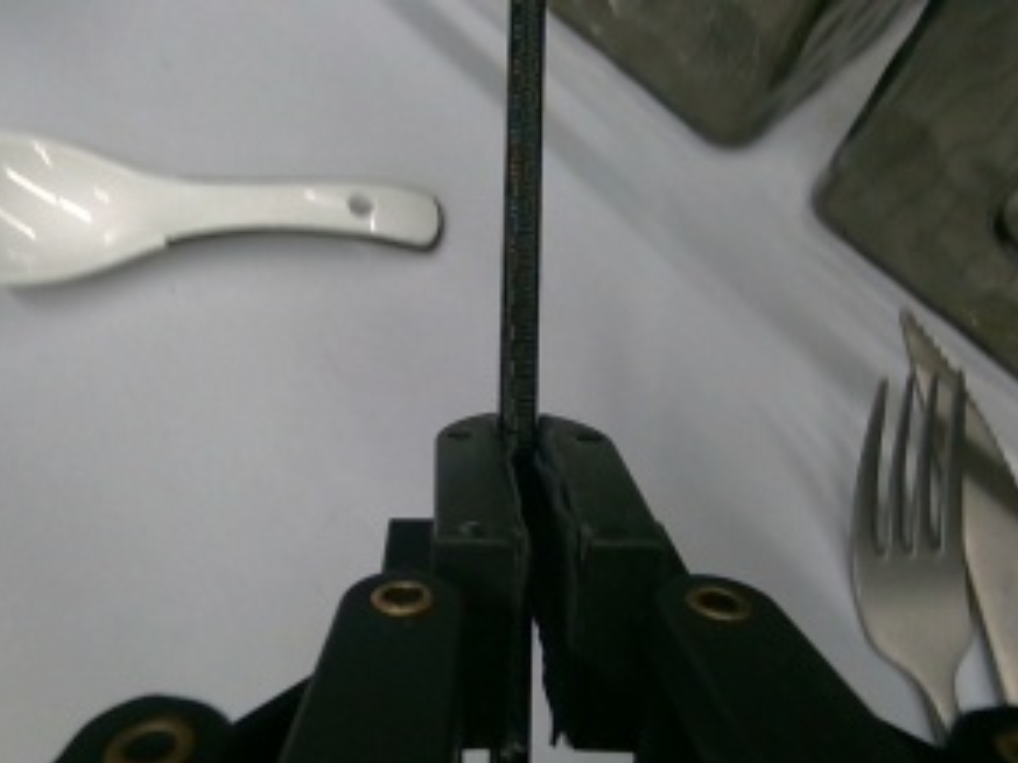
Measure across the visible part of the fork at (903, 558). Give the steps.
Real size: about 2.3 cm
Edges: (851, 561), (963, 556)
Size in the image = sqrt((963 - 851)^2 + (561 - 556)^2) = 112 px
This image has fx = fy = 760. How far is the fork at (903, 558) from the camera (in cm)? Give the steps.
Distance = focal length * real size / size in the image = 760 * 2.3 / 112 = 15.6 cm
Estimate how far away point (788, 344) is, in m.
0.18
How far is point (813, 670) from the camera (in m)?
0.06
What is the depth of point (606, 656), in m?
0.07
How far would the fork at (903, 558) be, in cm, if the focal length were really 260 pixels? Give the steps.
Distance = focal length * real size / size in the image = 260 * 2.3 / 112 = 5.3 cm
